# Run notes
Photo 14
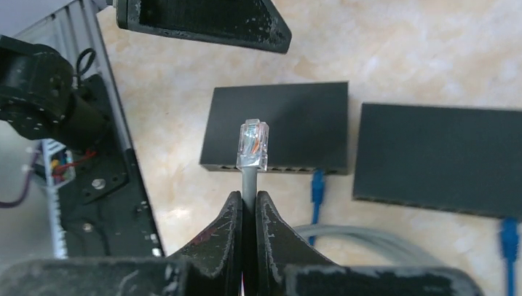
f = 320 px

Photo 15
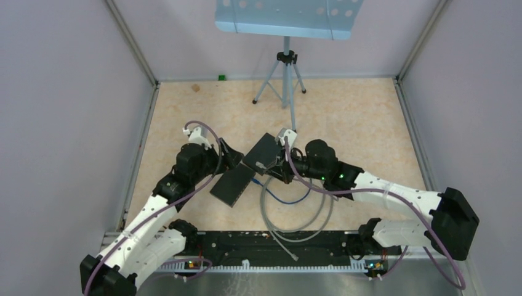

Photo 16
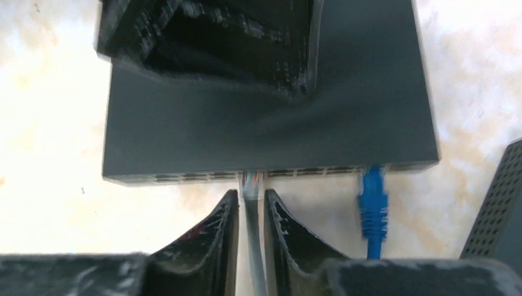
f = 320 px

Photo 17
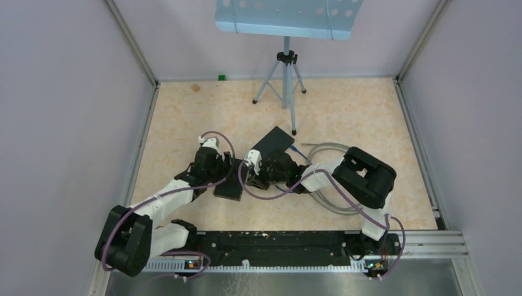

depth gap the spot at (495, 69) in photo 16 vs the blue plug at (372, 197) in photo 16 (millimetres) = 27
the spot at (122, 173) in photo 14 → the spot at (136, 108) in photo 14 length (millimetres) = 99
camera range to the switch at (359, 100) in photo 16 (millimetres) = 148
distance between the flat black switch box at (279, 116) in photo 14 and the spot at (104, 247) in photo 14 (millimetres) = 253
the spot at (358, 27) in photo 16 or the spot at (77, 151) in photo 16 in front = spot at (358, 27) in photo 16
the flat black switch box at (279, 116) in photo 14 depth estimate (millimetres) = 346
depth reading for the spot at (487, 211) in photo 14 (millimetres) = 258
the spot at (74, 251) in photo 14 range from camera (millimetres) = 368
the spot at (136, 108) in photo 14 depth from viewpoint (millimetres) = 441
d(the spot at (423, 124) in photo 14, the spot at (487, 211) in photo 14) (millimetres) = 93
